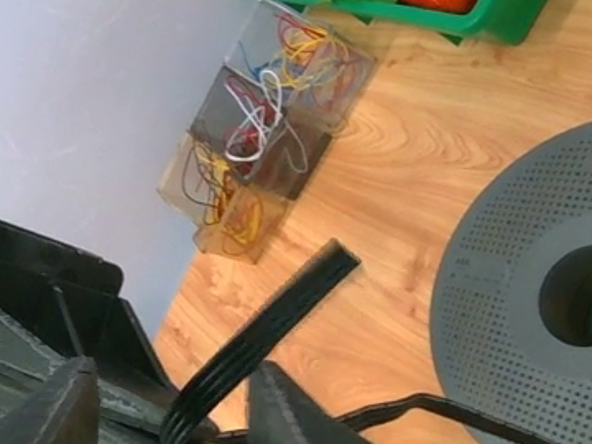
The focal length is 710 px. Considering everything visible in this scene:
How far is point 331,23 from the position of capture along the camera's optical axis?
2.506 ft

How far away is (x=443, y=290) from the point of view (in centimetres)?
46.7

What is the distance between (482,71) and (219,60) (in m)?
0.350

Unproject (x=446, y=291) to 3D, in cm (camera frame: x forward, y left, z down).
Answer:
(46.3, -9.2, 4.5)

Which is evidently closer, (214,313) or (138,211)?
(214,313)

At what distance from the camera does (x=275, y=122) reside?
2.229 feet

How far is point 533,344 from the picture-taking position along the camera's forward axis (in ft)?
1.336

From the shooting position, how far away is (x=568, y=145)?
43.4cm

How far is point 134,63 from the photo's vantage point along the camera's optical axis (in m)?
0.793

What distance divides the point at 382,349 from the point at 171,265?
0.393m

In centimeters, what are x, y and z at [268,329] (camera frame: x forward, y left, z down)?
(14.8, 0.6, 2.3)

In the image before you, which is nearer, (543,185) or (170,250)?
(543,185)

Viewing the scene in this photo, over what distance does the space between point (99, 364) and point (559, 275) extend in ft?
1.022

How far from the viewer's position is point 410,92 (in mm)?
649

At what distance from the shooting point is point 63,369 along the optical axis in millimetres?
125

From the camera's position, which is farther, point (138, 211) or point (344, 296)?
point (138, 211)

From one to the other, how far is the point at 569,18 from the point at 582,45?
2.7cm
